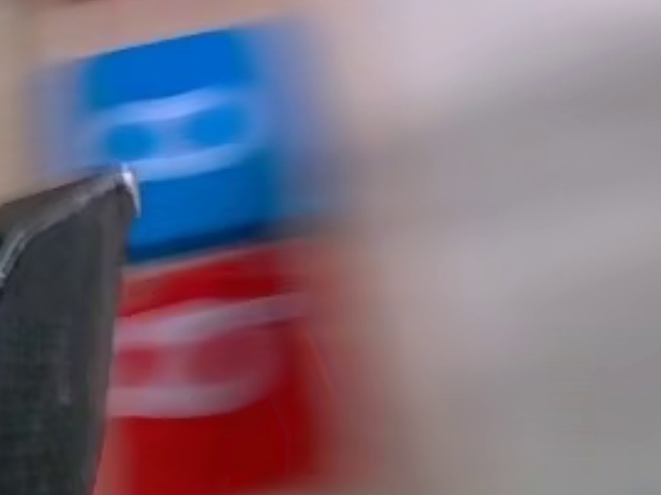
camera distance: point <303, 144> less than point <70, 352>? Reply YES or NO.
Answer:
NO
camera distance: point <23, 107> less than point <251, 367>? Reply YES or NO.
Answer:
NO
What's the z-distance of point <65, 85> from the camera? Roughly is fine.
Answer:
0.14 m
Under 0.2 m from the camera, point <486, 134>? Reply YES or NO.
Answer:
YES
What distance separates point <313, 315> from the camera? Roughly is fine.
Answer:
0.13 m
